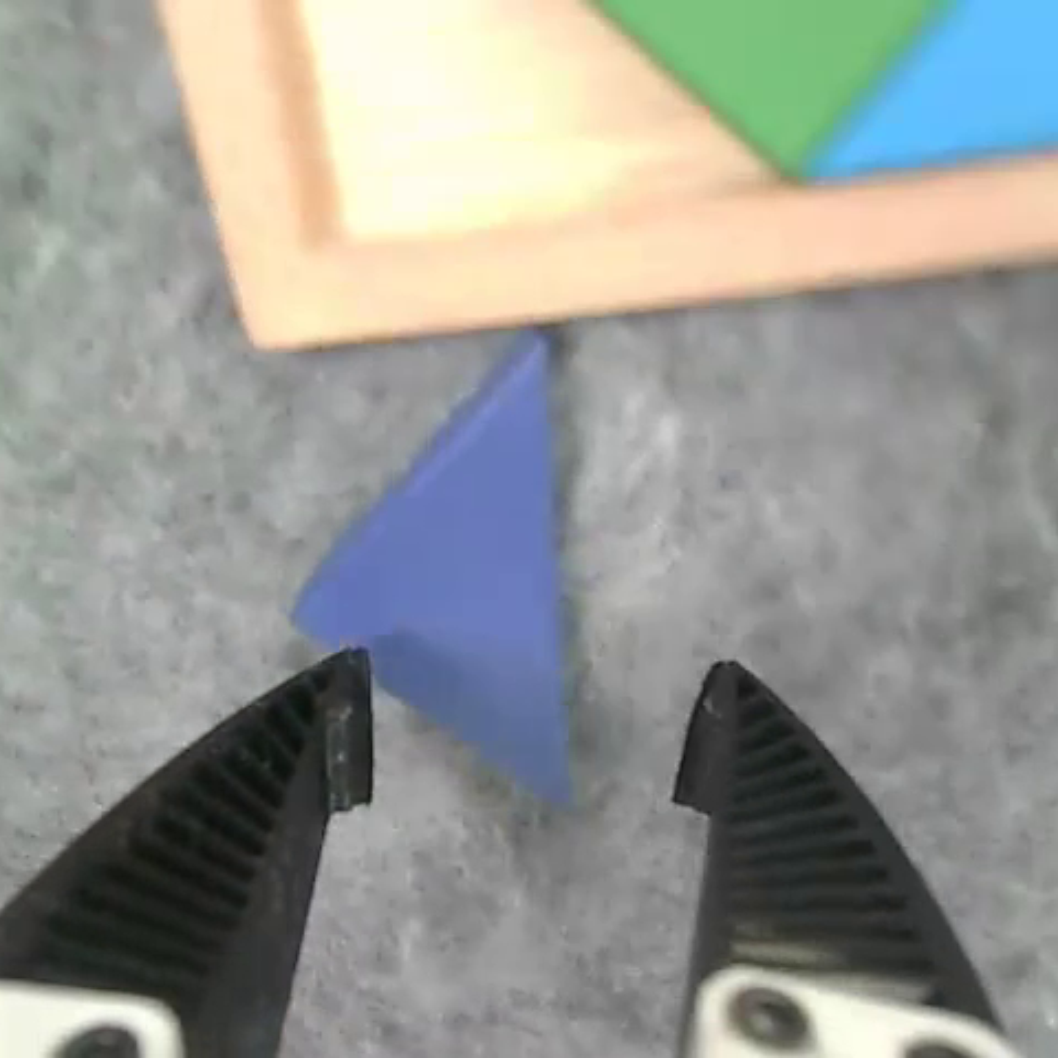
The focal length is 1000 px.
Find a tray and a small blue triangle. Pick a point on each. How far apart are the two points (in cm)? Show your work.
Tray: pixel (444, 164), depth: about 11.3 cm
Small blue triangle: pixel (444, 578), depth: about 13.0 cm
Difference across the image: about 4.8 cm
Depth difference = 13.0 - 11.3 = 1.7 cm
Distance = sqrt(difference across the image^2 + depth difference^2) = sqrt(4.8^2 + 1.7^2) = 5.1 cm
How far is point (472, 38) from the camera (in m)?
0.107
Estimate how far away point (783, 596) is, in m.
0.138
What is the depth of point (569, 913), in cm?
16.8
